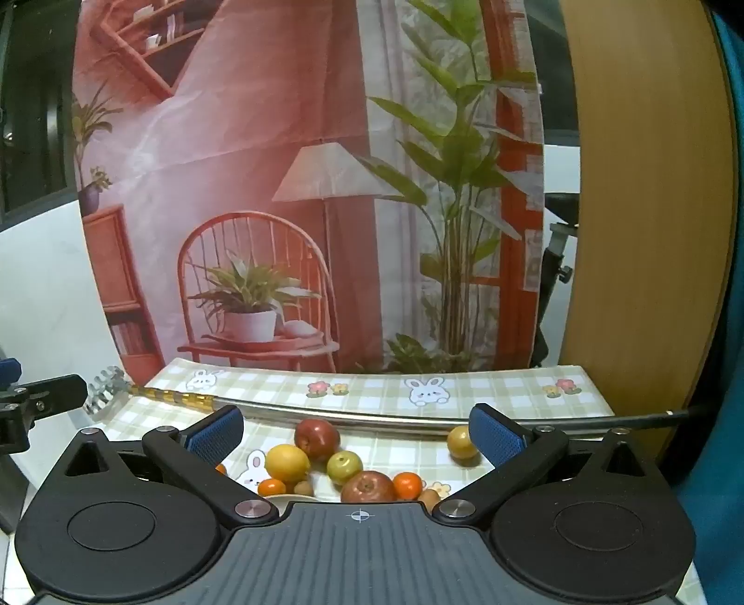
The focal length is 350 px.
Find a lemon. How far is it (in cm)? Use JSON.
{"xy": [287, 462], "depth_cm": 41.7}
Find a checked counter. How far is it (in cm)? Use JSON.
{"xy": [511, 391], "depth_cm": 57.5}
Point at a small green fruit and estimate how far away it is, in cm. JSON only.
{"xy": [344, 467], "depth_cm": 41.5}
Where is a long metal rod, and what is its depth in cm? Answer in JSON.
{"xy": [372, 419], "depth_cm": 51.1}
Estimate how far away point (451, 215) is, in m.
0.706
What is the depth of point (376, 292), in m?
0.803
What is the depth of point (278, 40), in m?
0.556
